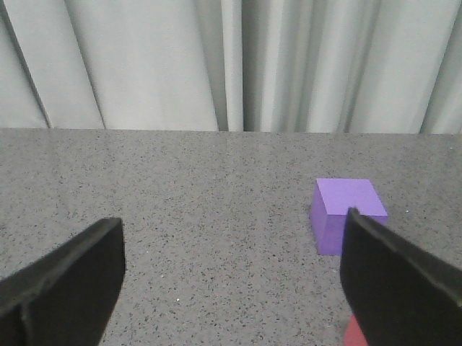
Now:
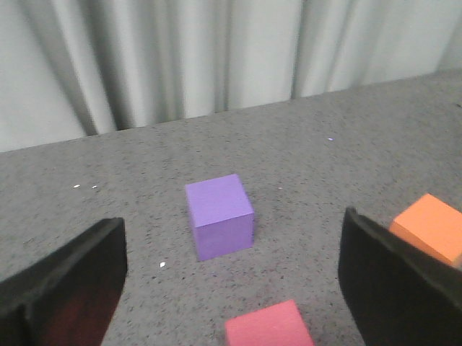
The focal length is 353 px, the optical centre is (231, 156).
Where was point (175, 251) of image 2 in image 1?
[295, 239]
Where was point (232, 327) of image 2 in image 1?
hidden
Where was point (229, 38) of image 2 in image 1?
[369, 65]
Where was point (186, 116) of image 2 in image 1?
[309, 131]
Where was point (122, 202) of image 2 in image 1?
[248, 187]
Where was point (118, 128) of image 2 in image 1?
[245, 130]
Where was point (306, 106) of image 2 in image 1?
[437, 143]
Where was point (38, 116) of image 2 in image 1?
[188, 104]
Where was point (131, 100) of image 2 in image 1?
[265, 106]
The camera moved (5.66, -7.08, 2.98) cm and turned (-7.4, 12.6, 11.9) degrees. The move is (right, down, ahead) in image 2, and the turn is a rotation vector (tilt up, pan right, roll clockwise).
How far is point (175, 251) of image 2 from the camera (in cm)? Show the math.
Same point in image 1: (295, 239)
Lens distortion: small
Corrected for the turn = (295, 239) rotated by (7.4, -12.6, -11.9) degrees = (227, 185)
Parallax in y = 185 - 251 = -66 px
Pixels from centre = 185 - 156 = 29 px
Depth = (focal length * move down - pixels from centre * move ahead) / parallax = (353 * (-7.08) - 29 * 2.98) / (-66) = (-2499.24 - 86.42) / (-66) = -2585.66 / (-66) = 39.2 cm
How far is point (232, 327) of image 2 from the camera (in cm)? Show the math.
Same point in image 1: hidden, so can't triangulate
Depth ~ 27.4 cm
